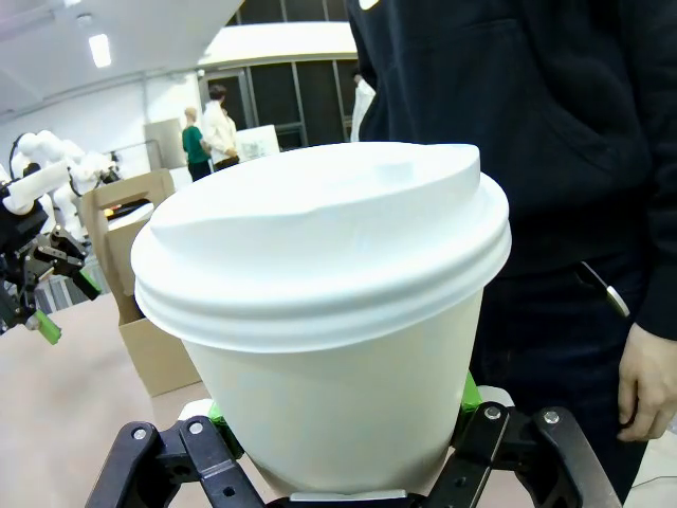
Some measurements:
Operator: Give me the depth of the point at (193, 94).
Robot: 5.59 m
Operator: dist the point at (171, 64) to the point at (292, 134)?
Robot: 2.40 m
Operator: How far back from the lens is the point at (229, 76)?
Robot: 5.69 m
